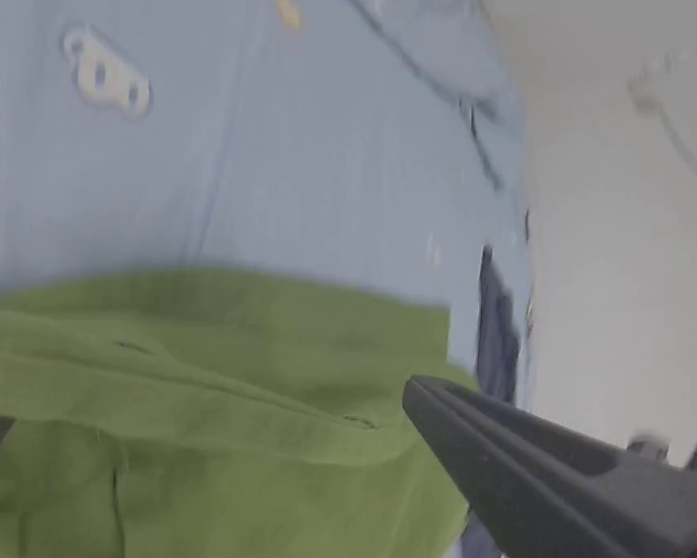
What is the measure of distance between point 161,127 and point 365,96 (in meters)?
0.258

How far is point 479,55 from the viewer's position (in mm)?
646

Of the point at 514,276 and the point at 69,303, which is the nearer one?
the point at 69,303

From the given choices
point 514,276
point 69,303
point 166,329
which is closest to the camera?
point 69,303

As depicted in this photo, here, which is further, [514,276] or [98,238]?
[514,276]

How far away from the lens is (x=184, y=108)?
18.9 centimetres

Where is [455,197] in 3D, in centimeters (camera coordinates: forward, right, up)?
(60.9, 15.6, 11.1)

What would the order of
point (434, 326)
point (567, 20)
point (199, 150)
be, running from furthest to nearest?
1. point (567, 20)
2. point (434, 326)
3. point (199, 150)

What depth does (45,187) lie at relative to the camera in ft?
0.416

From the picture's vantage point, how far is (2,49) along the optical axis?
10.6 centimetres

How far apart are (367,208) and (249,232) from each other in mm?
151

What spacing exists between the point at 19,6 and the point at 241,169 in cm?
14.4

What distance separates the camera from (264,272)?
0.770 feet

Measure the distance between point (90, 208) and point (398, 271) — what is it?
30.0cm

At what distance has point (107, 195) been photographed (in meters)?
0.151

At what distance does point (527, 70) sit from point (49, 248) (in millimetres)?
1564

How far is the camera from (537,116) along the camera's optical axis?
4.098ft

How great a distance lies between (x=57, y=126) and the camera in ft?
0.426

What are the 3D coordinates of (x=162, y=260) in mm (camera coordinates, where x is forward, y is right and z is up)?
(176, -82, 6)

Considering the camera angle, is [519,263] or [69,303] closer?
[69,303]

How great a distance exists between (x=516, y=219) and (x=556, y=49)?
2.371 feet

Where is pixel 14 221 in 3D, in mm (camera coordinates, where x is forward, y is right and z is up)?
(117, -117, 15)

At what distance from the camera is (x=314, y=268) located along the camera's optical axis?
0.284m
